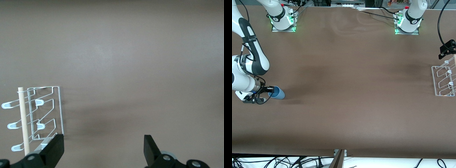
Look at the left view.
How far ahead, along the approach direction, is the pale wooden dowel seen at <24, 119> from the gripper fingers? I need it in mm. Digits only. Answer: 250
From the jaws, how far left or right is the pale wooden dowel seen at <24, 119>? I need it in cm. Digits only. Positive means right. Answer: -26.8
